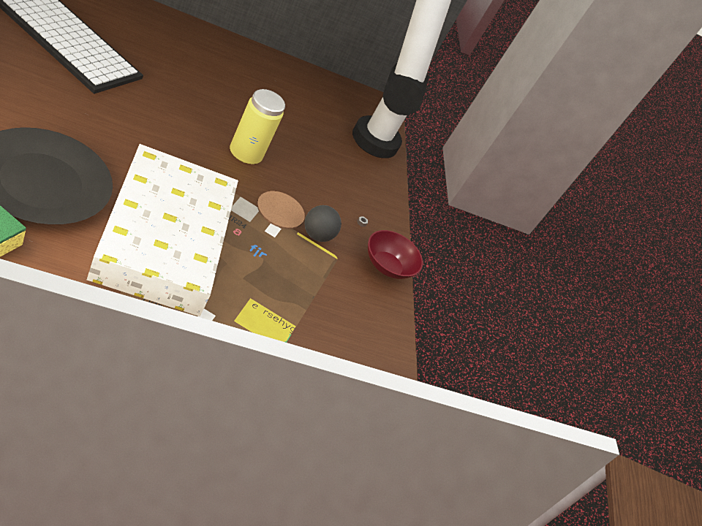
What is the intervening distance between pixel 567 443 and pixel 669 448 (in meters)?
2.094

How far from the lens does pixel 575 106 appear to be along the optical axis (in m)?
2.817

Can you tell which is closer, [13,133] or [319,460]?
[319,460]

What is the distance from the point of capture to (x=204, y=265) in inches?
52.59

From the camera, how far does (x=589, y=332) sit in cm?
299.5

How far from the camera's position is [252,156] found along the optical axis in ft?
5.360

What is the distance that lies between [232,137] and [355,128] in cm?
31.9

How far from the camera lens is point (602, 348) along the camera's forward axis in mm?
2959

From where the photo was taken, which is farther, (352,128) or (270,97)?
(352,128)

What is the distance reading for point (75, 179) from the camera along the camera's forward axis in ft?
4.655

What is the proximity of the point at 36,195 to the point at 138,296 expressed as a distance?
0.255 m

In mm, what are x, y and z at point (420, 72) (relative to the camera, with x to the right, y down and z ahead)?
(149, -411, 1736)

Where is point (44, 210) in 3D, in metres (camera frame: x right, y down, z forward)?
(-0.510, -0.087, 1.340)

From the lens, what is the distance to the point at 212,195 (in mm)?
1456

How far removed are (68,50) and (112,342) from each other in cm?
104.7

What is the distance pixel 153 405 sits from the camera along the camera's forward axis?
848 mm

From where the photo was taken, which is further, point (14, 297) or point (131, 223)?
point (131, 223)
